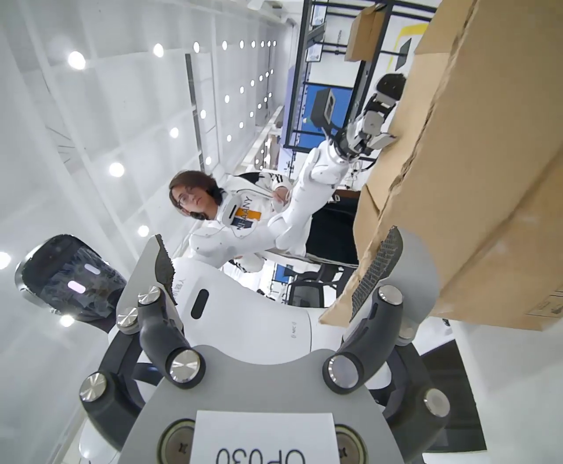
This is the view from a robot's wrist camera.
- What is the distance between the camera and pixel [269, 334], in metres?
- About 0.464 m.
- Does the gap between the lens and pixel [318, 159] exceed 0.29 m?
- Yes.
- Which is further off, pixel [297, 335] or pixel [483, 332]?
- Pixel [297, 335].
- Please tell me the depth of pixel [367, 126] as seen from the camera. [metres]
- About 0.383 m.
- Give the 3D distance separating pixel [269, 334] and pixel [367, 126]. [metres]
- About 0.471 m.
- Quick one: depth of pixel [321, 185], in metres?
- About 0.597 m.
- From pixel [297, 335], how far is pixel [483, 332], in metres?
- About 0.328 m.
